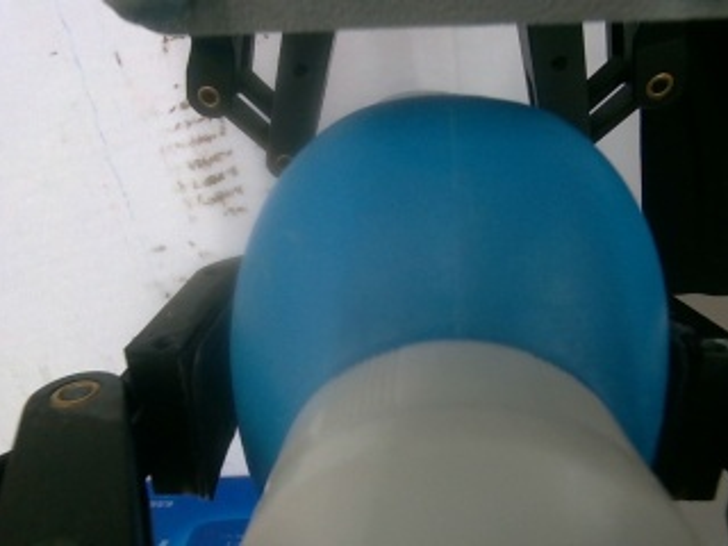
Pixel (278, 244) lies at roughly 7.4 cm from the camera.
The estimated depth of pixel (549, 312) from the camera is 6.5 cm.
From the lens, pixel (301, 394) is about 6.7 cm away.
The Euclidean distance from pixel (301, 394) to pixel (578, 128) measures 8.7 cm.
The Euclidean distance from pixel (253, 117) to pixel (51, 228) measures 27.3 cm.
